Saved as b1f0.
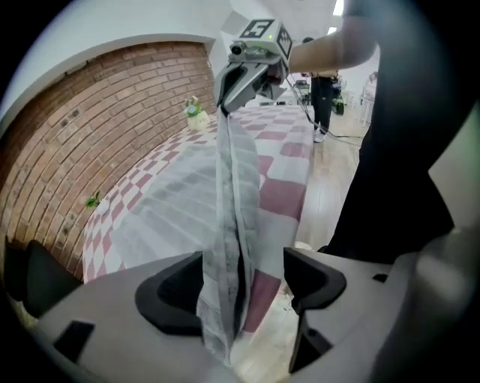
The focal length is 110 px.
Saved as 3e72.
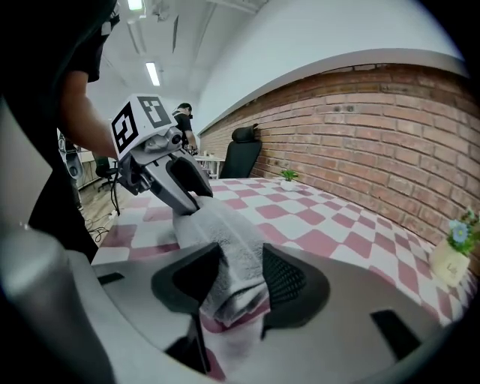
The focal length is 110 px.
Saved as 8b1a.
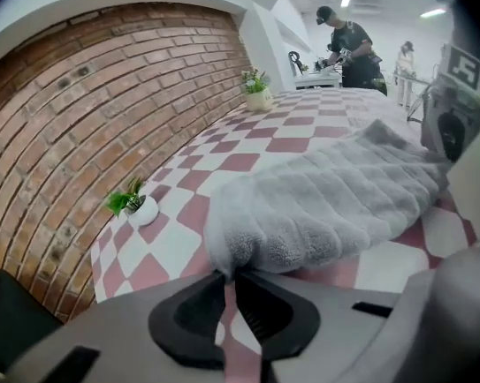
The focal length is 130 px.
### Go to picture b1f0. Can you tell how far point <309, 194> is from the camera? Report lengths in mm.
1089

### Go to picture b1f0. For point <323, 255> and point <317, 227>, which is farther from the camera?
point <317, 227>

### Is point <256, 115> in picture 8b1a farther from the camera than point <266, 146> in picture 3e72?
No.

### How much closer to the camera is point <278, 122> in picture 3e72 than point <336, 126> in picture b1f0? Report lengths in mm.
1223

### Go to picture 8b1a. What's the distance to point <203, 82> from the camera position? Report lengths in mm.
554

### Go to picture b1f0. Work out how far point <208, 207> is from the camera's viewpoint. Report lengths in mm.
181

